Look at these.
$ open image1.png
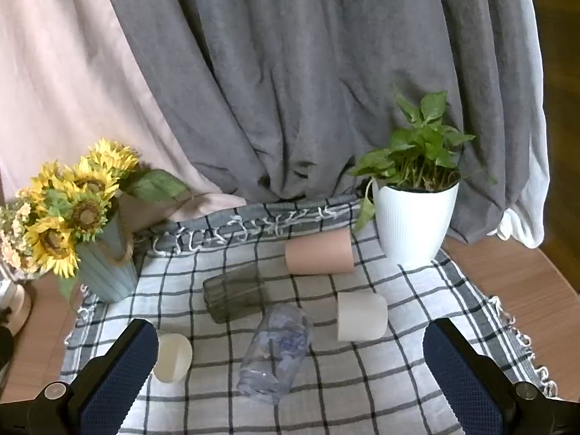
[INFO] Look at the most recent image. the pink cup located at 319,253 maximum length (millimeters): 108
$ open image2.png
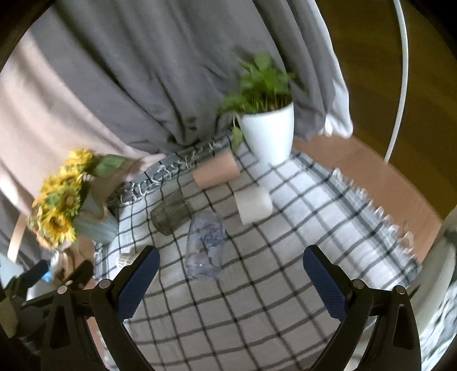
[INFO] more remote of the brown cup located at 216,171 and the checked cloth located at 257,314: brown cup
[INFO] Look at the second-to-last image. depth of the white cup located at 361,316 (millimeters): 398
